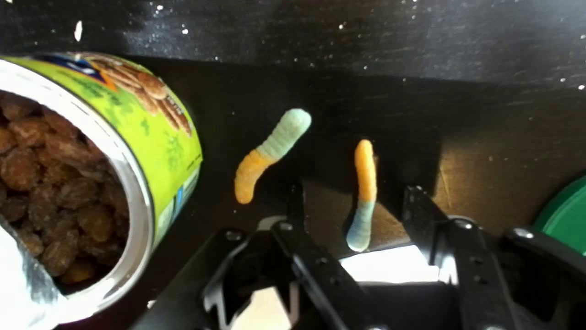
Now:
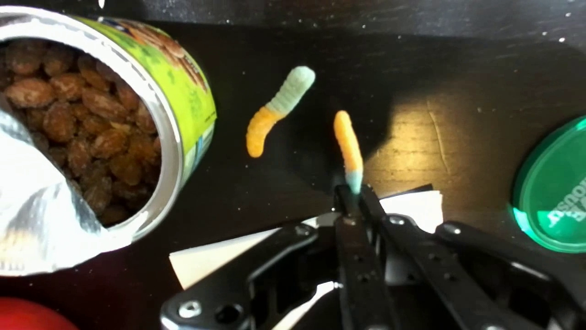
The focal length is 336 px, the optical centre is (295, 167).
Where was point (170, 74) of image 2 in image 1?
[144, 124]
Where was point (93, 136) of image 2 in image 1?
[60, 184]
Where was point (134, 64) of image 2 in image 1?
[96, 119]
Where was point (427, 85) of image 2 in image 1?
[433, 131]
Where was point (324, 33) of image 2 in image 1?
[322, 74]
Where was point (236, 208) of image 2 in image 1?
hidden
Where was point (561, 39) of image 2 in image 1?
[580, 87]
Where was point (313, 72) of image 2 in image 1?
[309, 115]
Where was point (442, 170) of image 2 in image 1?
hidden
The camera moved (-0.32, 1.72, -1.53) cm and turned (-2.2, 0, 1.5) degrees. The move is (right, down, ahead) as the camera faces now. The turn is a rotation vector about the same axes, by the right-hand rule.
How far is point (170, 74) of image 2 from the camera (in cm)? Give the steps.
Match in image 1: (144, 124)
Lens distortion: small
With the camera's turn undone = (144, 124) rotated by (2.2, 0, -1.5) degrees = (142, 115)
Shift in y = 115 - 74 = 41 px
Pixels from centre = 115 - 167 = -52 px
Depth = (focal length * move down - pixels from centre * move ahead) / shift = (336 * 1.72 - (-52) * (-1.53)) / 41 = (577.92 - 79.56) / 41 = 498.36 / 41 = 12.2 cm
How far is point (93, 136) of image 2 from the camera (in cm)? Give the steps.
Match in image 1: (60, 184)
Lens distortion: small
With the camera's turn undone = (60, 184) rotated by (2.2, 0, -1.5) degrees = (61, 177)
Shift in y = 177 - 136 = 41 px
Pixels from centre = 177 - 167 = 10 px
Depth = (focal length * move down - pixels from centre * move ahead) / shift = (336 * 1.72 - 10 * (-1.53)) / 41 = (577.92 - (-15.3)) / 41 = 593.22 / 41 = 14.5 cm
